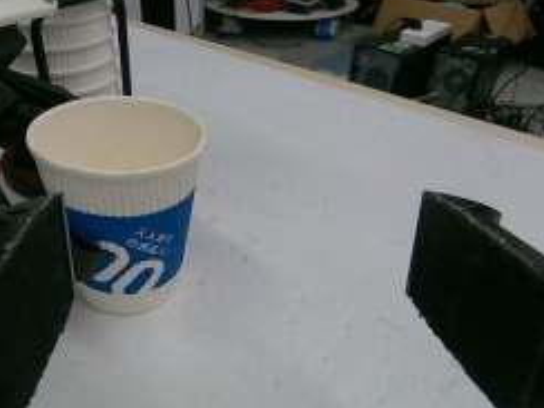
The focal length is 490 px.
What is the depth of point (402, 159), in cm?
38.1
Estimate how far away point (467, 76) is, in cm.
160.0
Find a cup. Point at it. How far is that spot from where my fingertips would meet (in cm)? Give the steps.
Where the fingertips would meet: at (240, 277), depth ≈ 11.2 cm
Cup: at (121, 206), depth ≈ 20.4 cm
Forward = object depth - fingertip depth = 20.4 - 11.2 = 9.2 cm
Right of the fingertips ≈ -4.3 cm
Down from the fingertips ≈ -2.4 cm
Distance = √(forward² + right² + down²) = √(9.2² + (-4.3)² + (-2.4)²) = 10.4 cm
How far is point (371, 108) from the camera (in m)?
0.46
